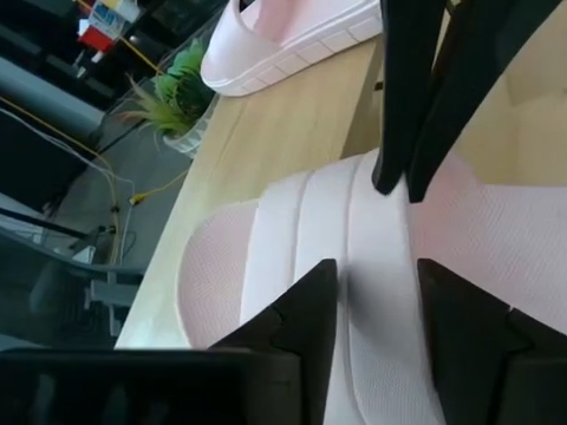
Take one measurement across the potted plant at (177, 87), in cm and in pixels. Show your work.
Real size ≈ 12.2 cm
Endpoints: (157, 130), (200, 42)
Size in pixels = sqrt((200 - 157)^2 + (130 - 42)^2) = 98 px
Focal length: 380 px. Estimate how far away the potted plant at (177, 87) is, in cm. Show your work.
Depth = focal length * real size / size in pixels = 380 * 12.2 / 98 = 47.3 cm
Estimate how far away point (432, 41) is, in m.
0.08
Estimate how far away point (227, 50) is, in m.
0.29
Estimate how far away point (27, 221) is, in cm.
317.5
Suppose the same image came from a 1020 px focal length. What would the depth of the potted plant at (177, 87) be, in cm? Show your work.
Depth = focal length * real size / size in pixels = 1020 * 12.2 / 98 = 127.0 cm
